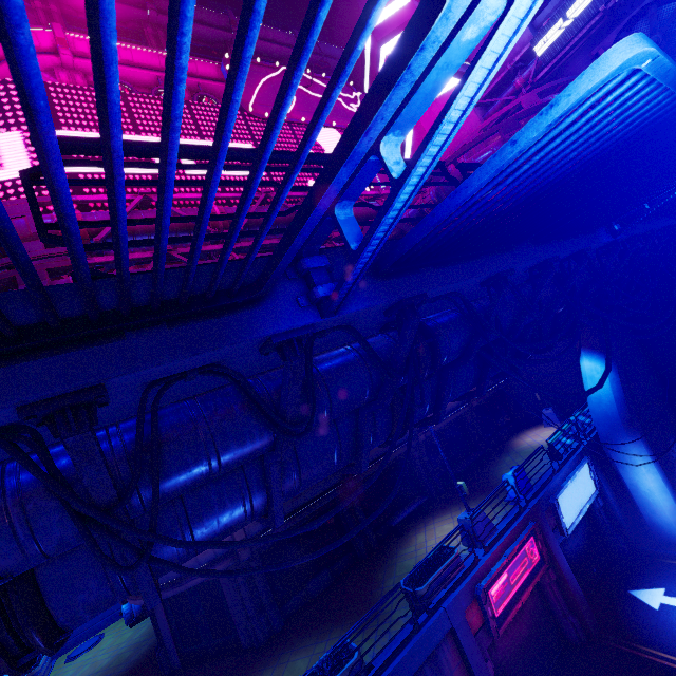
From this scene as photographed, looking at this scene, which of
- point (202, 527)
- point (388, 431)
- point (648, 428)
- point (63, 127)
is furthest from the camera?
point (648, 428)

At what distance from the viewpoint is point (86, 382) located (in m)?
1.97

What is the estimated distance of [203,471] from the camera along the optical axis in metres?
3.15

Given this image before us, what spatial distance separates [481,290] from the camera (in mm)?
6664

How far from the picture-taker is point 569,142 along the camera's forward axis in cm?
233

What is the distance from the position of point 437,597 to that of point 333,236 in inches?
568

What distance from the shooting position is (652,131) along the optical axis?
2834 mm

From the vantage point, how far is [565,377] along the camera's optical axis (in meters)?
21.1

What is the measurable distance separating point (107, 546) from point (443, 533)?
46.8 feet

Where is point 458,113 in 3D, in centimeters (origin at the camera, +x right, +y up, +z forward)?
(60, 111, 167)

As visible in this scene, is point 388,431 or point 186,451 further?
point 388,431

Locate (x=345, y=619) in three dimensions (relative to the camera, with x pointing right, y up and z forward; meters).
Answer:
(0.27, -9.67, 11.61)

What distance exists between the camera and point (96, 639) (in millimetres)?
18688

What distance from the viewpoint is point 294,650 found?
11.2 meters

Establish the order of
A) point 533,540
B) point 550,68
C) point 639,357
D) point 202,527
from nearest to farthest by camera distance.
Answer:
1. point 202,527
2. point 533,540
3. point 639,357
4. point 550,68

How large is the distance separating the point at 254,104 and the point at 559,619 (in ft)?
91.5

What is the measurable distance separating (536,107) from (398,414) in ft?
47.5

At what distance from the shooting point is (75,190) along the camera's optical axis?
42.9ft

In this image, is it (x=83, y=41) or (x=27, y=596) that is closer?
(x=27, y=596)

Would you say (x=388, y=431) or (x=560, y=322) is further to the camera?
(x=560, y=322)

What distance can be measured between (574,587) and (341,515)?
9.06 metres

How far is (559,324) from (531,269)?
417 cm

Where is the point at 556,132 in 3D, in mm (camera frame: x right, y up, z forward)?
(1360, 1281, 2107)
